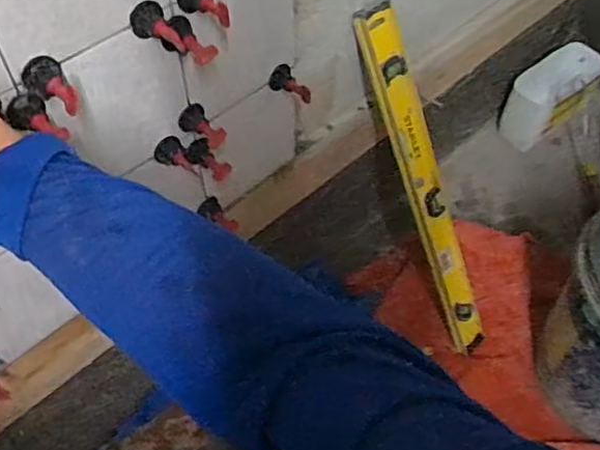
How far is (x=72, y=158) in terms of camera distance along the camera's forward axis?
0.39 metres

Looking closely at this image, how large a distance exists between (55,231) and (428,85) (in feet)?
2.67

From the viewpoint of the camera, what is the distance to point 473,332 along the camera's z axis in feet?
3.62

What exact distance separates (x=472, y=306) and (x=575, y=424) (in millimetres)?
242

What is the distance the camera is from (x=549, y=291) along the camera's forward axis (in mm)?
1162

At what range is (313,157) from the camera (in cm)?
91.9

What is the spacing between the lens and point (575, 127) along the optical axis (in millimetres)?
1380

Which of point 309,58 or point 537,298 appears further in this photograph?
point 537,298

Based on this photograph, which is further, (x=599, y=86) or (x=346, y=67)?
(x=599, y=86)

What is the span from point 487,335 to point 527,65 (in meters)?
0.56

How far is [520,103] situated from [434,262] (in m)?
0.53

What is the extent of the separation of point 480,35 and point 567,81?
42.4cm

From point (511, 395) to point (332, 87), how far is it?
598 mm

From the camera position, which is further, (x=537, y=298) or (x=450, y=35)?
(x=537, y=298)

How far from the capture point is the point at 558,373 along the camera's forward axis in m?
1.01

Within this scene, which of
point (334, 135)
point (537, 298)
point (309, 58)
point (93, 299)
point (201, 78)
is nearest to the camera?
point (93, 299)

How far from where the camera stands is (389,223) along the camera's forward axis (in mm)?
1254

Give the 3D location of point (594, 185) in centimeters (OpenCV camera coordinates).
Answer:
(63.6, -8.5, 138.5)

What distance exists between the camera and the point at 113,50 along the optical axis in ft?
1.78

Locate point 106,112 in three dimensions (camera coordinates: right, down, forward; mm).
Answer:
(-175, -101, 576)

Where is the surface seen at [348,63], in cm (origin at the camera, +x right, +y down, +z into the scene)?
(6.5, -21.4, 85.4)

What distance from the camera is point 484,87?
4.412 feet

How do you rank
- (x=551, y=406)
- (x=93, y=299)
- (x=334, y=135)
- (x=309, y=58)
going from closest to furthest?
(x=93, y=299)
(x=309, y=58)
(x=334, y=135)
(x=551, y=406)
